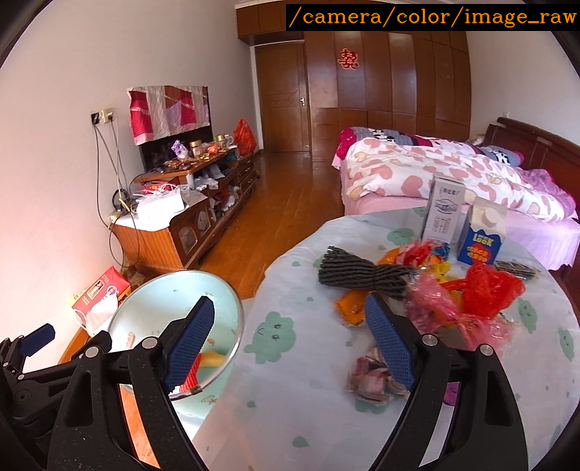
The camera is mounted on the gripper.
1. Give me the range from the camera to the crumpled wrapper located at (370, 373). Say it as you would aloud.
seventeen centimetres
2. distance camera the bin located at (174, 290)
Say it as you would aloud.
thirty-five centimetres
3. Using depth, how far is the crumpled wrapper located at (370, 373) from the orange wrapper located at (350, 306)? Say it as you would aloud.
nine centimetres
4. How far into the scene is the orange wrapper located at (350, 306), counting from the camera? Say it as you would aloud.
twenty-five centimetres
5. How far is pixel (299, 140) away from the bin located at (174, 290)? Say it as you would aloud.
three hundred eighty-four centimetres
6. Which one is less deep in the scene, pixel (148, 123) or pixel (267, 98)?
pixel (148, 123)
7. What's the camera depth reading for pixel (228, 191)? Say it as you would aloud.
one hundred seventy-three centimetres
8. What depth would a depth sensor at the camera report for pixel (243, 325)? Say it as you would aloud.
twenty-five centimetres
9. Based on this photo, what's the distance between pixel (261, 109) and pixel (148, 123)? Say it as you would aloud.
three hundred one centimetres
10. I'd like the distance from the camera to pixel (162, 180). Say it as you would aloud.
one hundred twenty-three centimetres
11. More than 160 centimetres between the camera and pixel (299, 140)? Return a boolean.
true
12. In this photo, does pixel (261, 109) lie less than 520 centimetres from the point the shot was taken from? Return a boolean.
true
